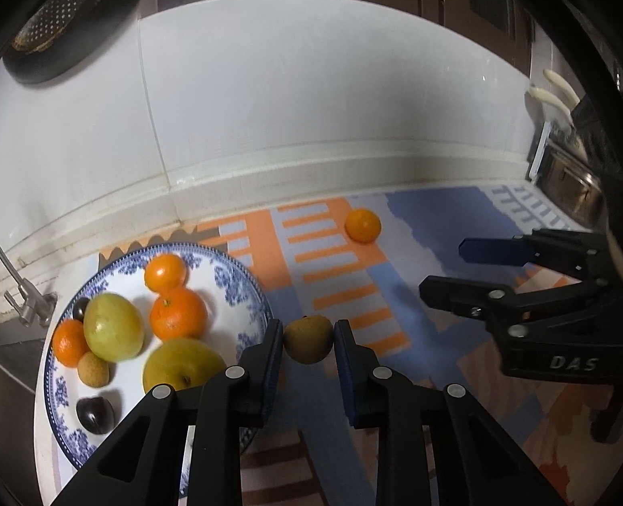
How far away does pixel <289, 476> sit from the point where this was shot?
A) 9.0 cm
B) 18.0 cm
A

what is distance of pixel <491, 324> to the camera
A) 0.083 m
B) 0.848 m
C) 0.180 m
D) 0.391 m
A

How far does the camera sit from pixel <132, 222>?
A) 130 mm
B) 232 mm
B

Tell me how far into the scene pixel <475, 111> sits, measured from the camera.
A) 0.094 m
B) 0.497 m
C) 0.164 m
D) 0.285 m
D

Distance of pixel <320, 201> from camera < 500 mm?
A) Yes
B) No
A

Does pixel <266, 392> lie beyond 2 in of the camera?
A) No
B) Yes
B

